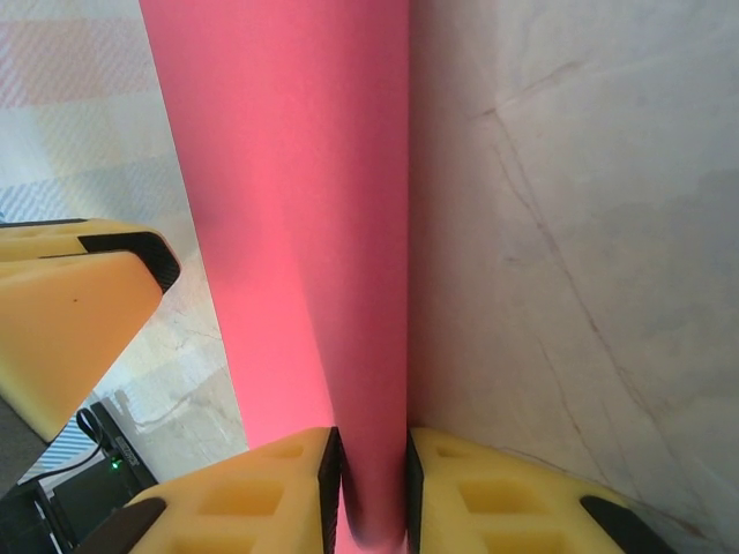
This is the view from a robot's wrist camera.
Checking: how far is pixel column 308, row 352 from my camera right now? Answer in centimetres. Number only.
10.7

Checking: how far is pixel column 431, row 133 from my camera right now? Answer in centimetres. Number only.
6.3

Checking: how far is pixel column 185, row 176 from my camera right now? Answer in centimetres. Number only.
12.6

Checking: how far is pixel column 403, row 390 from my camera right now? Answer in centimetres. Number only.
8.0

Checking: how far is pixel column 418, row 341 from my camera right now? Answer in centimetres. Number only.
8.1

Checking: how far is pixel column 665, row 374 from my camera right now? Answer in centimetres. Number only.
5.2

